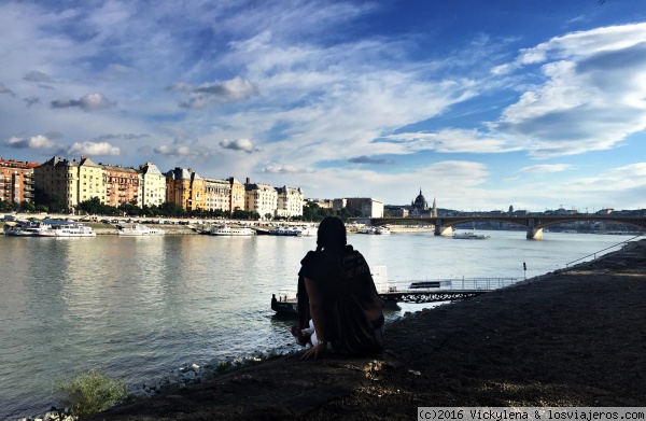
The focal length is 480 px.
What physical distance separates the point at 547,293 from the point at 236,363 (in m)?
10.6

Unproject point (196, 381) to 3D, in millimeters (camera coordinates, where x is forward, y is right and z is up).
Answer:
(9930, -2597, -3515)

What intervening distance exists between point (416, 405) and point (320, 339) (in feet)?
4.17

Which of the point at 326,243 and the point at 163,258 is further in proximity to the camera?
the point at 163,258

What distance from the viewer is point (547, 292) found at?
16.3m

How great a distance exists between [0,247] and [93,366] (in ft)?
141

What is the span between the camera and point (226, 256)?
4775cm

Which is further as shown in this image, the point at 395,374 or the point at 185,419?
the point at 395,374

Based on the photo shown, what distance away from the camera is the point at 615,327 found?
966 centimetres

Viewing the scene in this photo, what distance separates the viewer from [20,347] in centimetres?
1444

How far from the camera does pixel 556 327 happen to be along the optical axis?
988cm

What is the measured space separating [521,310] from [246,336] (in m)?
8.87

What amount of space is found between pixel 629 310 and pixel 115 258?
38.3 m

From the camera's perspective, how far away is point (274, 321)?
18.8m

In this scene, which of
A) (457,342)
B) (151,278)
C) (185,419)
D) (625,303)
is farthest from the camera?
(151,278)

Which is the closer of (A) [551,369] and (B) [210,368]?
(A) [551,369]

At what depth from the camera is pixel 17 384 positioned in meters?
11.5

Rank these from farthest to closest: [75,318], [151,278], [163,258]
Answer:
[163,258] > [151,278] > [75,318]

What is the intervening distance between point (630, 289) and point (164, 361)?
15503mm

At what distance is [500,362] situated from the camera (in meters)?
6.92

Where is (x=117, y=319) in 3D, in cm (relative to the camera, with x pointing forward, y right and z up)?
(1833, -777, -412)

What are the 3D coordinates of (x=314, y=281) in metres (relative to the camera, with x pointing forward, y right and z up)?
(5.23, -0.09, -0.77)

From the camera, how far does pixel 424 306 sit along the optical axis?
23594 millimetres
